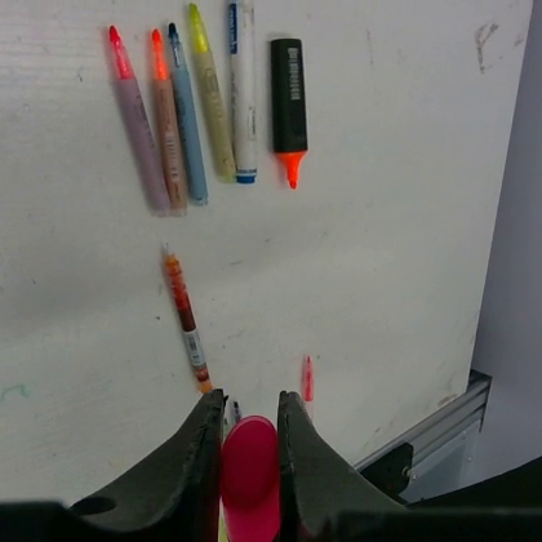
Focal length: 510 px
(1) The stubby black highlighter at column 287, row 50 length, in inches?
Solution: Around 3.9 inches.
(2) how wide would u say the stubby black highlighter at column 287, row 50 is
Answer in inches.
Solution: Around 0.9 inches.
(3) As seen in the photo, which lies farther from the camera: the pink cap at column 249, row 476 or the stubby black highlighter at column 287, row 50?
Solution: The stubby black highlighter.
